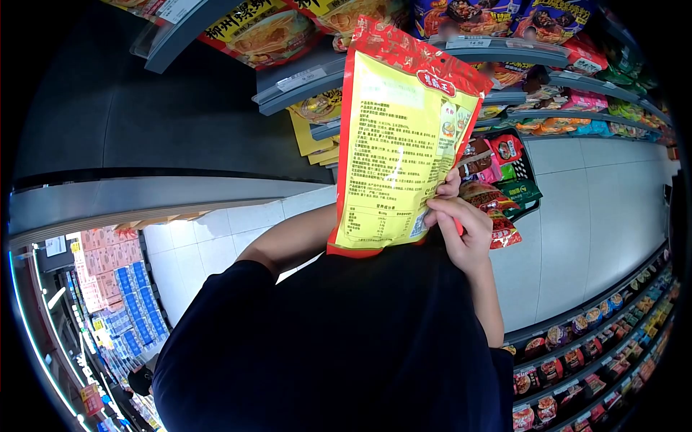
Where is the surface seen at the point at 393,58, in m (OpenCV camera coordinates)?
(0.042, -0.157, 0.163)

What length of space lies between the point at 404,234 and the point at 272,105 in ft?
1.32

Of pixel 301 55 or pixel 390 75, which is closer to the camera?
pixel 390 75

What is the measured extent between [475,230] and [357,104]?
18.9 centimetres

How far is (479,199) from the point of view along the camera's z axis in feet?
2.09

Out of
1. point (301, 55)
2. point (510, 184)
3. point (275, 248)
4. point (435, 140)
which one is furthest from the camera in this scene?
point (510, 184)

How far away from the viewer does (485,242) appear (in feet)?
0.75

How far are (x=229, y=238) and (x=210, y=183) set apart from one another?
57.0cm

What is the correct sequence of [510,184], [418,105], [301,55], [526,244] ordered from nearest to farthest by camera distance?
1. [418,105]
2. [301,55]
3. [510,184]
4. [526,244]

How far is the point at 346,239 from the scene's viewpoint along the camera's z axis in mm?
260

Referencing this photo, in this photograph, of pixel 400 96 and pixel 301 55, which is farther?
pixel 301 55

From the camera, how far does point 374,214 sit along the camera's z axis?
0.783 feet

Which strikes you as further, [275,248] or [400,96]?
[275,248]

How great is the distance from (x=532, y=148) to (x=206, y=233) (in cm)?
282.6

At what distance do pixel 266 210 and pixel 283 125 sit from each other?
929mm

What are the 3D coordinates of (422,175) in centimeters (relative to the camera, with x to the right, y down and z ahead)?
(7.7, -5.1, 22.1)

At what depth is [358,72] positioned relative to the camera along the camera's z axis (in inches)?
6.35

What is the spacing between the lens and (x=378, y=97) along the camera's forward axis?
17.2cm

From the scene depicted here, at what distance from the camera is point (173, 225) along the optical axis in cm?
197.0

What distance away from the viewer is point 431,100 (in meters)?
0.18

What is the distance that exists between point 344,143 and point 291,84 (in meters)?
0.29

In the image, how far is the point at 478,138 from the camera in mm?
642

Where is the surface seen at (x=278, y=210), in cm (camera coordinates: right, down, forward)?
(-51.9, -10.8, 158.6)
